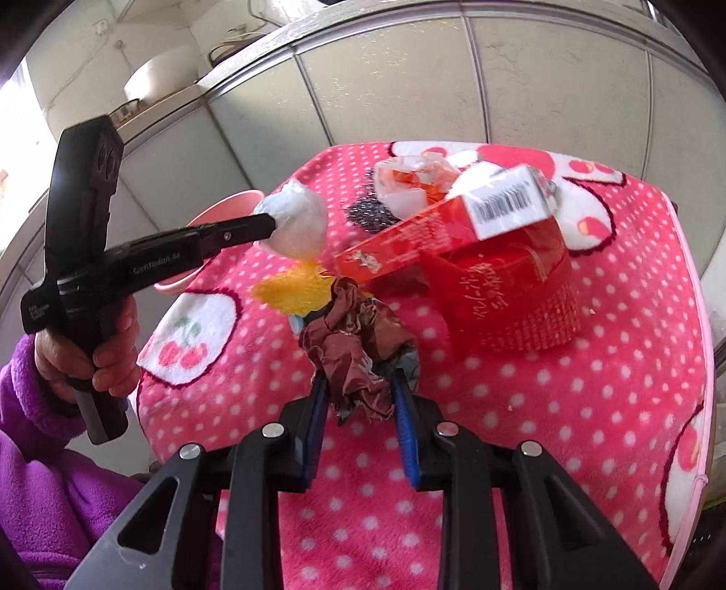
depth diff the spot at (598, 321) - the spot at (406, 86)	-31.5 centimeters
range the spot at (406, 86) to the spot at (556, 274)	55.5 centimeters
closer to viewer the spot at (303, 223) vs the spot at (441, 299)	the spot at (441, 299)
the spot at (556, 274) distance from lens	11.2 centimeters
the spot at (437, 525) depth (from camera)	9.6 centimeters
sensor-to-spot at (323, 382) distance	11.1 centimeters
